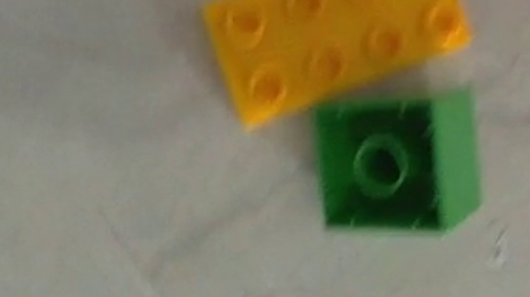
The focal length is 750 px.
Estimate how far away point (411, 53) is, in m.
0.186
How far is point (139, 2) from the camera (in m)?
0.182
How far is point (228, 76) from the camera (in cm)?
17.8
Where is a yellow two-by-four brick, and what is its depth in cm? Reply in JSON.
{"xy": [320, 31], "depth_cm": 18.1}
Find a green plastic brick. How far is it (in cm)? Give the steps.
Pixel: (396, 157)
Edge pixels: (321, 172), (478, 158)
Span in pixels = √((478 − 321)² + (172 − 158)²) = 158 px
Physical span ≈ 3.9 cm
Distance = focal length × physical span / span in pixels = 750 × 3.9 / 158 = 18.5 cm
